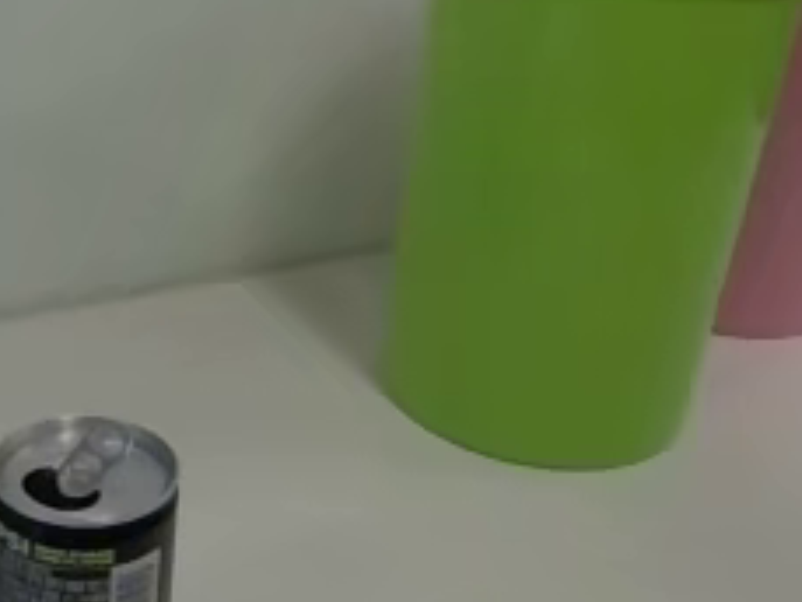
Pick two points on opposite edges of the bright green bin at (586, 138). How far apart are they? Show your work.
Actual size: about 14.2 cm
Edges: (411, 163), (741, 205)
Size in pixels = sqrt((741 - 411)^2 + (205 - 163)^2) = 333 px
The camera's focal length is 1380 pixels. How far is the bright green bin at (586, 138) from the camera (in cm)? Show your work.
Distance from the camera = focal length * actual size / size in pixels = 1380 * 14.2 / 333 = 58.8 cm
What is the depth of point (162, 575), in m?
0.388
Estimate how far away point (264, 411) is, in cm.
62.2
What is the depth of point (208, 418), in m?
0.610
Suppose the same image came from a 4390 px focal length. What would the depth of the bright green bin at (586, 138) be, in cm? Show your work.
Distance from the camera = focal length * actual size / size in pixels = 4390 * 14.2 / 333 = 187.2 cm
